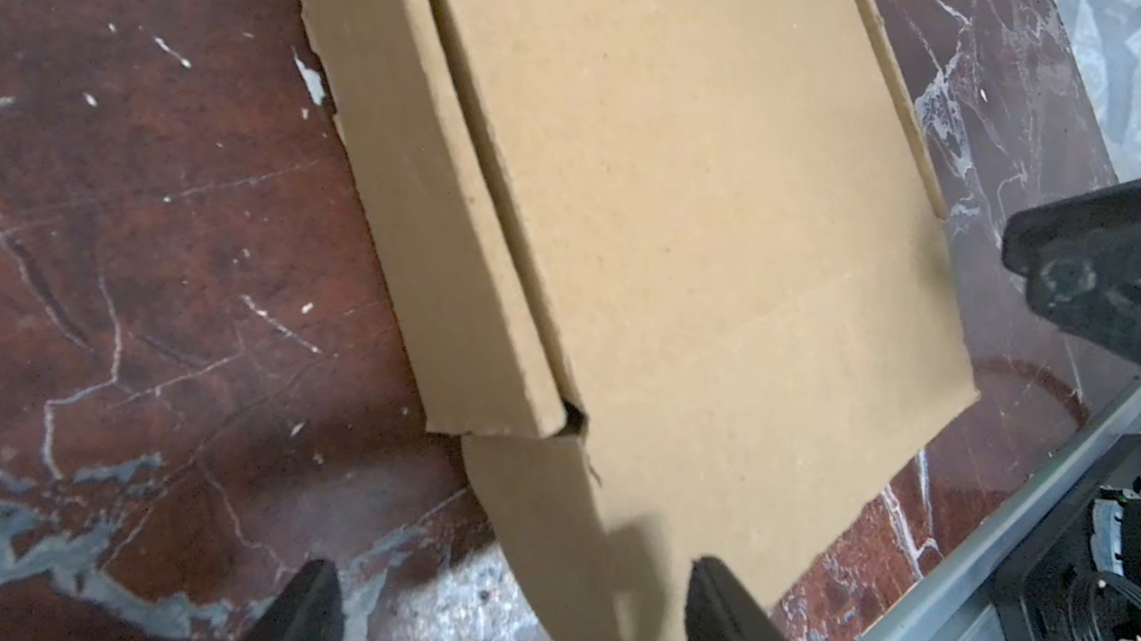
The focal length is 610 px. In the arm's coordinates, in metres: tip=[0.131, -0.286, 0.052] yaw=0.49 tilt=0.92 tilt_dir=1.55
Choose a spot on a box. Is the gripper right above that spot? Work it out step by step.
Box: at (553, 554)
Where the gripper would land: (408, 553)
Error right in the picture ≈ 0.014 m
Error up in the picture ≈ 0.003 m
Picture right, in the arm's axes = (cos(yaw), sin(yaw)) = (cos(0.49), sin(0.49)) = (0.882, 0.471)
Picture up, in the arm's axes = (-sin(yaw), cos(yaw)) = (-0.471, 0.882)
Move = error right × picture right + error up × picture up = 0.014 × (0.882, 0.471) + 0.003 × (-0.471, 0.882) = (0.011, 0.009) m
Target = tip + move = (0.131, -0.286) + (0.011, 0.009) = (0.142, -0.277) m
Distance to move = √(0.011² + 0.009²) = 0.014 m
Lined up (within 0.02 m)? 0.014 < 0.02, so yes
